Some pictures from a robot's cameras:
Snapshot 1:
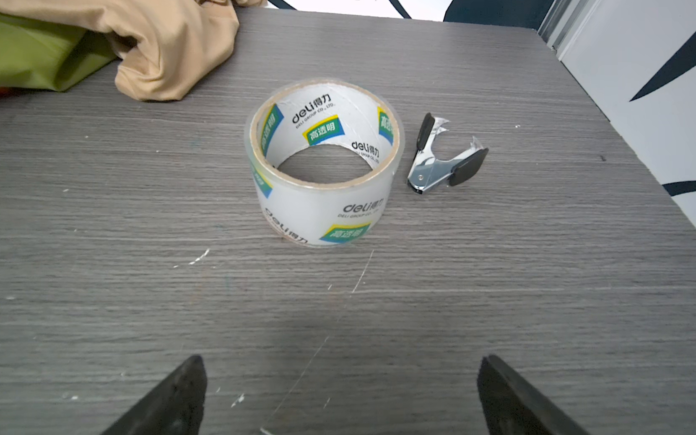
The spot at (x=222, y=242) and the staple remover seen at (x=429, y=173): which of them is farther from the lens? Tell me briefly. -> The staple remover seen at (x=429, y=173) is farther.
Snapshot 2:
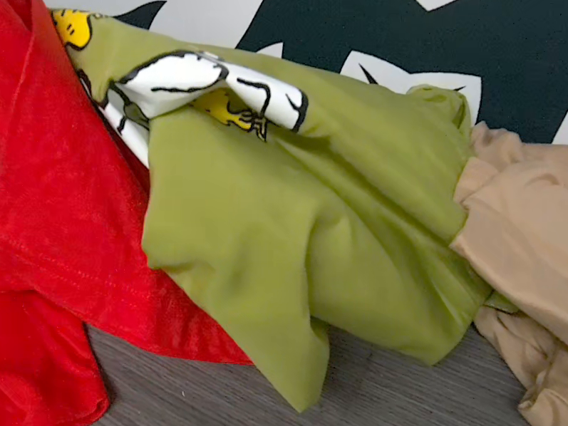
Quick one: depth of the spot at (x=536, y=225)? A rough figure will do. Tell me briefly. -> It's roughly 12 inches from the lens.
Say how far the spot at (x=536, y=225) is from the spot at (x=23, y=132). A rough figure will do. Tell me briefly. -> roughly 11 inches
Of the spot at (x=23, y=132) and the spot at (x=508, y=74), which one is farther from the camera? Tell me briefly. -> The spot at (x=508, y=74), it's more distant.
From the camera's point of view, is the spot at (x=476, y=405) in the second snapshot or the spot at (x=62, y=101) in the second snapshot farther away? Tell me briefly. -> Farther: the spot at (x=476, y=405) in the second snapshot
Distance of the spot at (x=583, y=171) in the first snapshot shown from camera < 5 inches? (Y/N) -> N
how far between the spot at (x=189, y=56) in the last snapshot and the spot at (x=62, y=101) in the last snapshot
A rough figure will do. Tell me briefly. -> They're about 2 inches apart.
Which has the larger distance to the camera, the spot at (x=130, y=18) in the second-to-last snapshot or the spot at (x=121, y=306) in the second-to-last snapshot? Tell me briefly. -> My answer is the spot at (x=130, y=18) in the second-to-last snapshot.
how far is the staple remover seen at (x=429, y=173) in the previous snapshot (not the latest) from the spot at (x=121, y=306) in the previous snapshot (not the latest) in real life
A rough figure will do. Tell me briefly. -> It comes to 7 inches.
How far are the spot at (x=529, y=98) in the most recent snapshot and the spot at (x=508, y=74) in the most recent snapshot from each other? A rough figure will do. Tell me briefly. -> Close to 1 inch.
